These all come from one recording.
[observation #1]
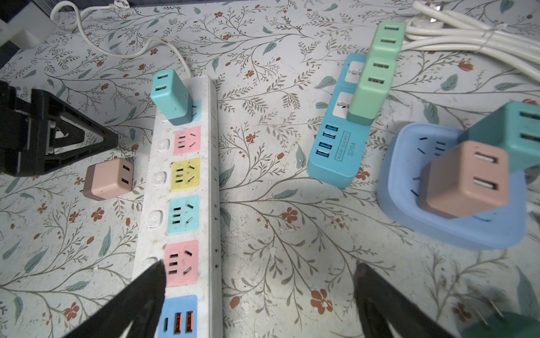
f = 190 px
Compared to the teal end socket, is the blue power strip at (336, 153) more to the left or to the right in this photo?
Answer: right
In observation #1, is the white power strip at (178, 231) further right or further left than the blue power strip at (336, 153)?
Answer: left
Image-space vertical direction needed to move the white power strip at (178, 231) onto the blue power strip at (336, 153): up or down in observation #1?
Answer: up
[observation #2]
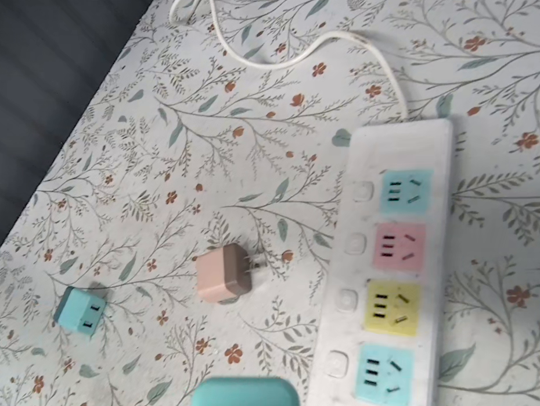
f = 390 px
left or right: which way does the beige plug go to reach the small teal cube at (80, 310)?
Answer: left
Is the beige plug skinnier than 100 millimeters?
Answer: yes
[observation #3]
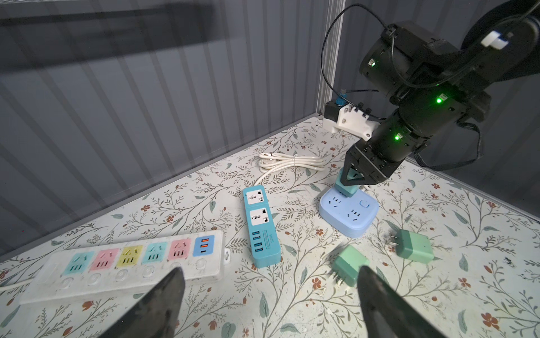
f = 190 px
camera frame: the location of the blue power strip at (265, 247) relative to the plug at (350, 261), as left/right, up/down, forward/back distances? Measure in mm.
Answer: left: 137 millimeters / up: 13 millimeters / forward: 20 millimeters
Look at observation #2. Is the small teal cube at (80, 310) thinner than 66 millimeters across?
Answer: yes
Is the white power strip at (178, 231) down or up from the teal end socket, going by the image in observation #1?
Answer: down
